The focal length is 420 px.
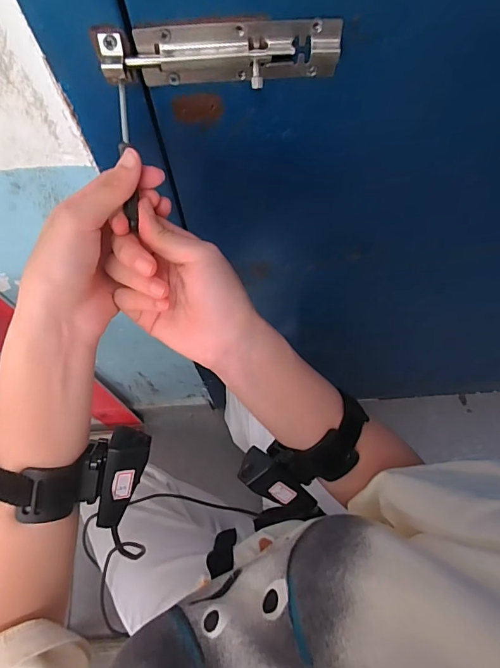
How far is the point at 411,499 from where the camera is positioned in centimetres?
27.0

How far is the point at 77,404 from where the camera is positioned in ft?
0.900

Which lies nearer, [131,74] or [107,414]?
[131,74]

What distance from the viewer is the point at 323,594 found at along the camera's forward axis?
235 mm

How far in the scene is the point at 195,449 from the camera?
3.742 feet

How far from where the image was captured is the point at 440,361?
122.2 centimetres

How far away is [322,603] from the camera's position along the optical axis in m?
0.231

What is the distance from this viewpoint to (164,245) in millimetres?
273

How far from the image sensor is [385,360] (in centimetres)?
120.1

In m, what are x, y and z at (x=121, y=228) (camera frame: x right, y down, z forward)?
(-0.082, -0.067, 0.267)

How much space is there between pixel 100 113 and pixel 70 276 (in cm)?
12.7

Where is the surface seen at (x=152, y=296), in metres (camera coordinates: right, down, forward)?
(-0.063, -0.024, 0.272)

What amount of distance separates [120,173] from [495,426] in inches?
50.26

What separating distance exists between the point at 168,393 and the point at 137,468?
0.750 meters

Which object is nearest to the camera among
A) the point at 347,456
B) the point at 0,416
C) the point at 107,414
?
the point at 0,416

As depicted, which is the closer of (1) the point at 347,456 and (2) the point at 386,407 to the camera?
(1) the point at 347,456

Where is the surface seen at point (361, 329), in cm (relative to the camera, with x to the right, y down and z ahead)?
(31.6, -1.2, 118.3)

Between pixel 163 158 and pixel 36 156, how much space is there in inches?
4.14

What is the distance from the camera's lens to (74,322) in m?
0.258

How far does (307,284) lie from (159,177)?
0.889m

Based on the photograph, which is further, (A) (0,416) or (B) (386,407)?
(B) (386,407)

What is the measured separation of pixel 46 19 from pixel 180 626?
1.199ft

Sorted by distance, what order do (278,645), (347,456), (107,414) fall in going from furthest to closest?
(107,414) → (347,456) → (278,645)
